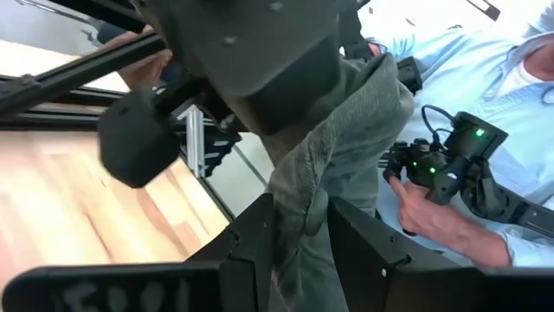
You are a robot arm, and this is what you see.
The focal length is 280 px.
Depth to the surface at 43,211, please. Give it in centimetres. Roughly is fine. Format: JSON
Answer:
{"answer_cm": 27}
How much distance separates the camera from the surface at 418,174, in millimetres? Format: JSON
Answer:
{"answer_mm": 384}
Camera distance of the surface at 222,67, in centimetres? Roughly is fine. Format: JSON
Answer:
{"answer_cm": 9}
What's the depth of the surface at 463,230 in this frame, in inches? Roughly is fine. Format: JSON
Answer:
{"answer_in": 15}
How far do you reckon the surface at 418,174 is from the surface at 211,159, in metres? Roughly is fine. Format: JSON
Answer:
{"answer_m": 0.44}
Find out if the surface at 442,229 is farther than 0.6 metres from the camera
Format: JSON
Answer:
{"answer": false}
